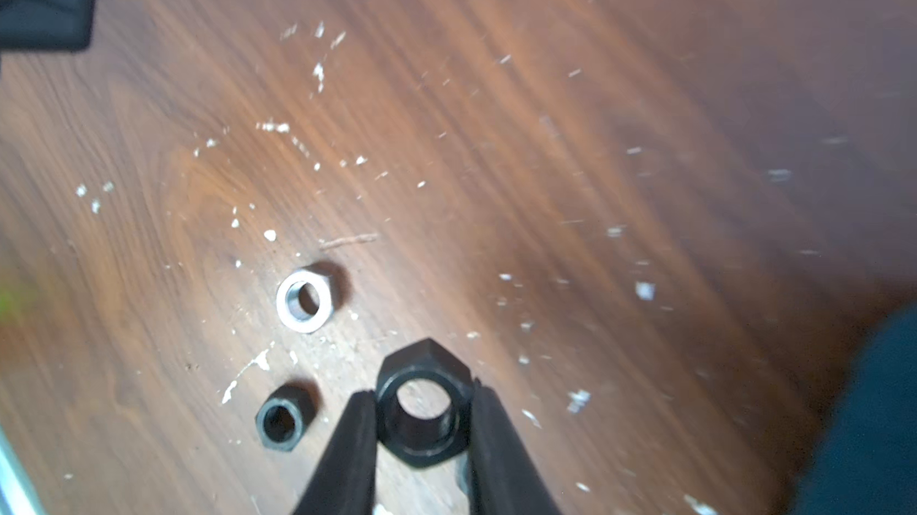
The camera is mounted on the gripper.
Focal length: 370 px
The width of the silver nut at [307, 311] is 2.9cm.
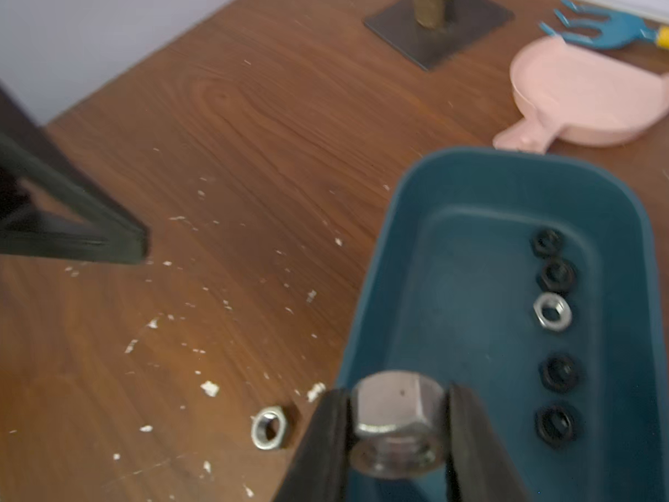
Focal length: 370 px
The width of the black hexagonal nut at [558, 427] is 2.6cm.
